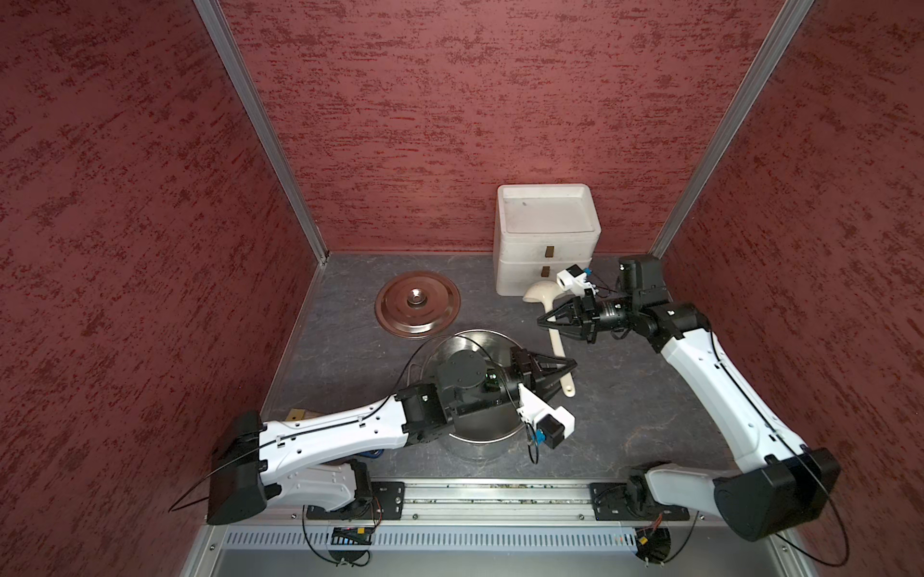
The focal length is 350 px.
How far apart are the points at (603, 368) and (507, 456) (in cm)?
35.9
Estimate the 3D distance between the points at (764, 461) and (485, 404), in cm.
34.1
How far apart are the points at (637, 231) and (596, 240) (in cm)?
33.1
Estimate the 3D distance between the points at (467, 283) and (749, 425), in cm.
83.0
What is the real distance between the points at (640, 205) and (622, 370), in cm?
52.6
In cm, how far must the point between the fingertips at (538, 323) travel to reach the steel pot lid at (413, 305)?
53.1
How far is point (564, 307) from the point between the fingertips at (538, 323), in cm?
5.6
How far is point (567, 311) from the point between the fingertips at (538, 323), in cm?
6.0
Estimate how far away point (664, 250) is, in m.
1.225
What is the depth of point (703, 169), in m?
0.981
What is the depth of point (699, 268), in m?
1.045
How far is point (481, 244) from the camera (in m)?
1.245
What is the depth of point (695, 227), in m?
1.062
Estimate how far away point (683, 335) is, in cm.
50.4
